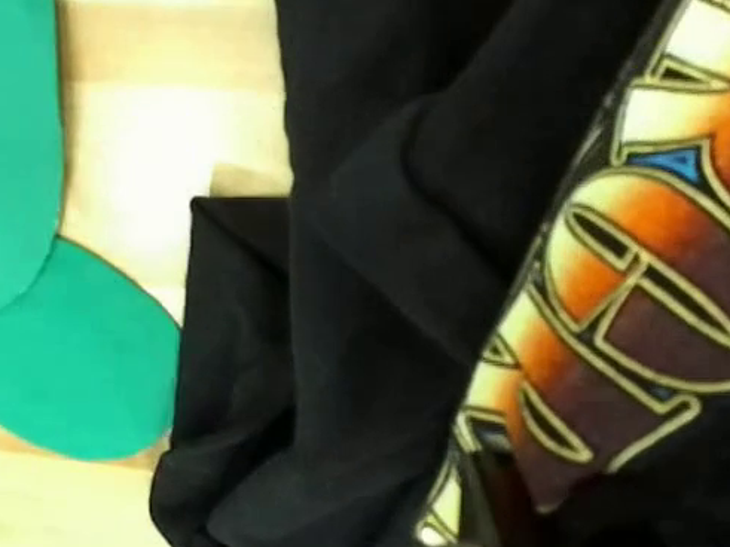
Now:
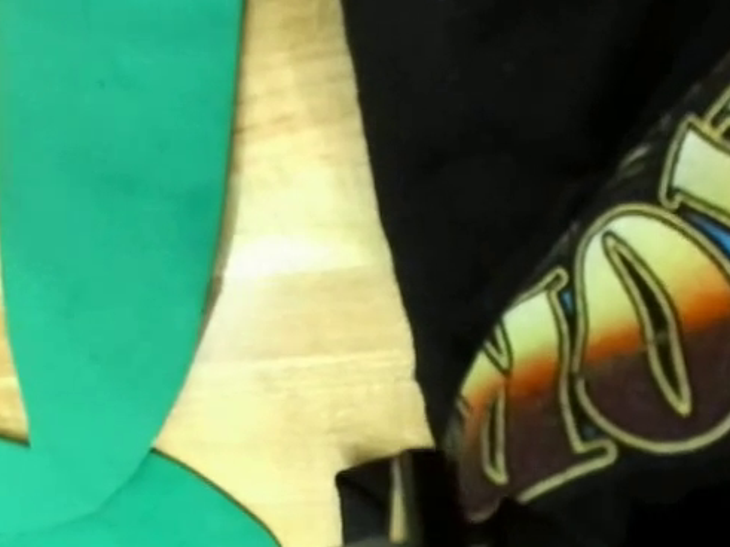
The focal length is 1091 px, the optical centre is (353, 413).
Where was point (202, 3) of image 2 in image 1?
out of view
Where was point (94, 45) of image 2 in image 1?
out of view
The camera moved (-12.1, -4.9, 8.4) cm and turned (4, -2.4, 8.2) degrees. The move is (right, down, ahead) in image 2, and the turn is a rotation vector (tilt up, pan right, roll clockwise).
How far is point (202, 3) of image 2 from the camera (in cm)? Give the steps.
In image 1: out of view, so can't triangulate
Depth by eye ~ 20.8 cm
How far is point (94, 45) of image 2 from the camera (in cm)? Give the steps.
In image 1: out of view, so can't triangulate
Depth by eye ~ 21.7 cm
